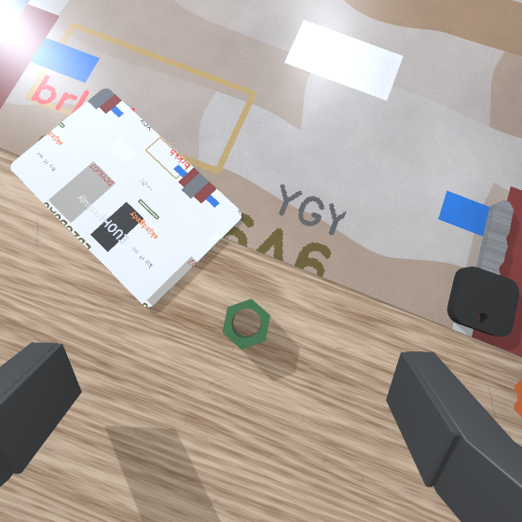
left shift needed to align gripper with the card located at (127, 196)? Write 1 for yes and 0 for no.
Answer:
1
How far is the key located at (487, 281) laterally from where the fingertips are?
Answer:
Right by 9.9 cm.
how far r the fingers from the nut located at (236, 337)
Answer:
Approximately 1.3 cm.
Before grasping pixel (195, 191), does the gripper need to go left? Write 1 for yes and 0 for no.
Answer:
1
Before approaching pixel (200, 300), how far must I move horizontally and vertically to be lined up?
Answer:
Left by 1.5 cm; up by 0.9 cm.
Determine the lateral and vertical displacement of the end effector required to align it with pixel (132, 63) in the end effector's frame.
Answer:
Left by 5.1 cm; up by 9.9 cm.
